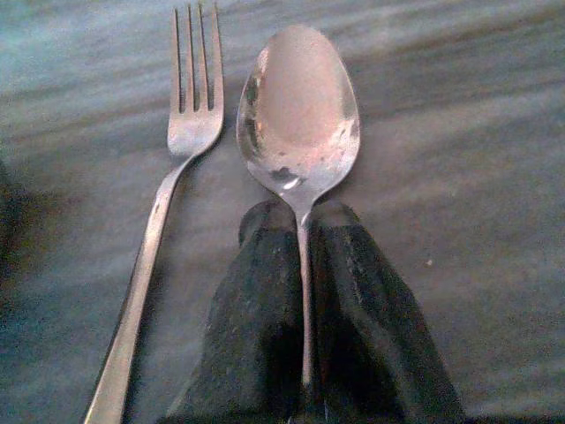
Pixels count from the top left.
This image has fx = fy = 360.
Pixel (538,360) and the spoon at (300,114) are 0.09 meters apart.
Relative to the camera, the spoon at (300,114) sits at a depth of 0.12 meters.
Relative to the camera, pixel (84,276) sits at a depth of 0.10 meters.
